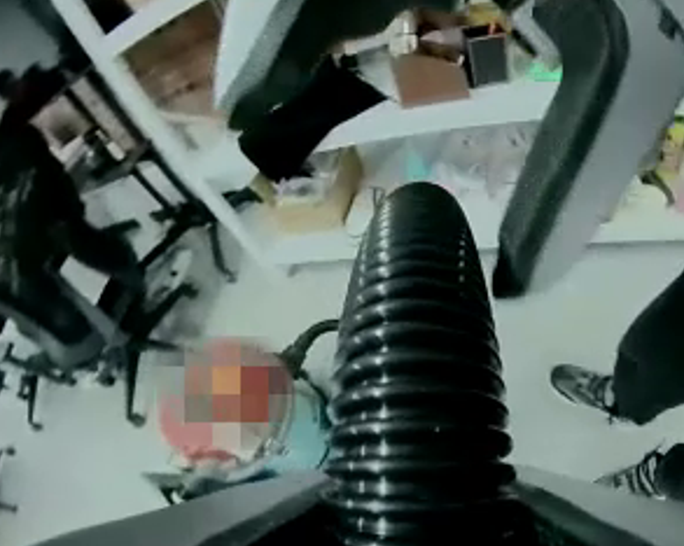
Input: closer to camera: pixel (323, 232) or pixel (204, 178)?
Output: pixel (204, 178)
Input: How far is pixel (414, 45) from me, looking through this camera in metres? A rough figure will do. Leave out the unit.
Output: 0.66
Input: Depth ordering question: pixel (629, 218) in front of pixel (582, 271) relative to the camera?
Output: yep
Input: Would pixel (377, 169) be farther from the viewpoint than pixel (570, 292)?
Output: yep
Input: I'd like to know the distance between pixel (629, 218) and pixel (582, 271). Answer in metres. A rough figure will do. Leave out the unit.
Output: 0.23
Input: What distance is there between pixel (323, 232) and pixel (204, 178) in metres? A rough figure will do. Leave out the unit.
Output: 0.44
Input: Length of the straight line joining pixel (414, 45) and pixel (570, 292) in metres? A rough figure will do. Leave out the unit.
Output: 0.84
